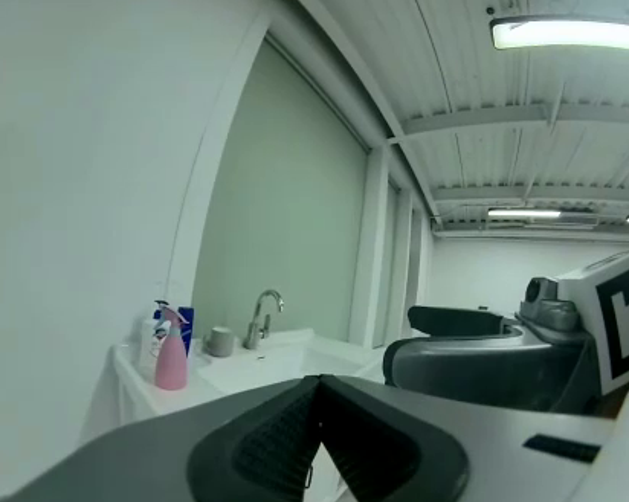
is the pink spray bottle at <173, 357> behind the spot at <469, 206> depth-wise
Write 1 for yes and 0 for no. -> 0
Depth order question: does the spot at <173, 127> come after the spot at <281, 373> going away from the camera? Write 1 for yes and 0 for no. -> 0
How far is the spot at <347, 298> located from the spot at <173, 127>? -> 1.76 m
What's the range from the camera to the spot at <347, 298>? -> 2.00 m
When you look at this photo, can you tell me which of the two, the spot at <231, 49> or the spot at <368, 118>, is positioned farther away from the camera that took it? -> the spot at <368, 118>
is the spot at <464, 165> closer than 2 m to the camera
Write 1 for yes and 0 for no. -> 0
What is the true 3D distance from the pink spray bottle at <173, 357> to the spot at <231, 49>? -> 1.22 m
